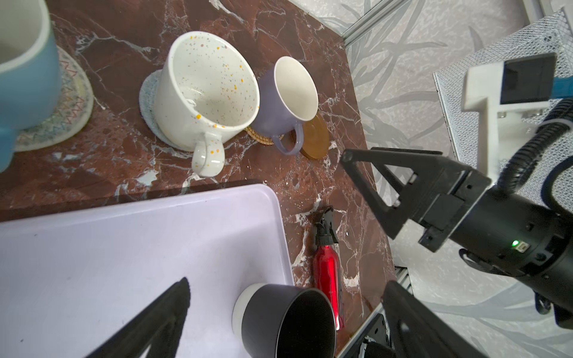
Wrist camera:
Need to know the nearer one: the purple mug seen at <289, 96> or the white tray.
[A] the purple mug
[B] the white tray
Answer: B
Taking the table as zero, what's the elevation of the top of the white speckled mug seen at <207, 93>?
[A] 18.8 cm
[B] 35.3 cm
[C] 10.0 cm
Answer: C
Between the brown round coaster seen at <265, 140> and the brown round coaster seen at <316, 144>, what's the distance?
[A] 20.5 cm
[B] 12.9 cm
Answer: B
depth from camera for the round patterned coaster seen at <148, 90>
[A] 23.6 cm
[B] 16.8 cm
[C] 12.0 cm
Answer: A
